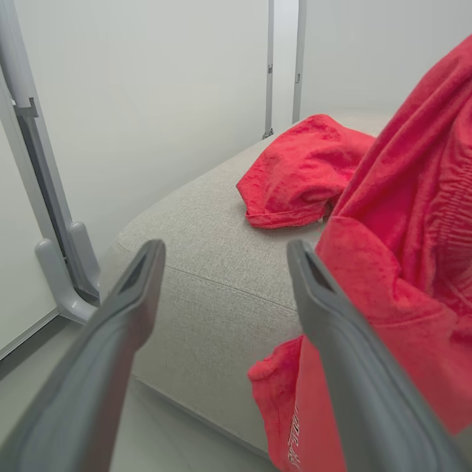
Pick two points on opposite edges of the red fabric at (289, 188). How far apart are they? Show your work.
True span ≈ 16.6 cm
Opposite edges: (259, 226), (341, 125)
Apparent span = √((341 − 259)² + (226 − 125)²) = 130 px
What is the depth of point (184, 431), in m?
0.55
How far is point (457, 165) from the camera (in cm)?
13.0
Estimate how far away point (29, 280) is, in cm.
64.0
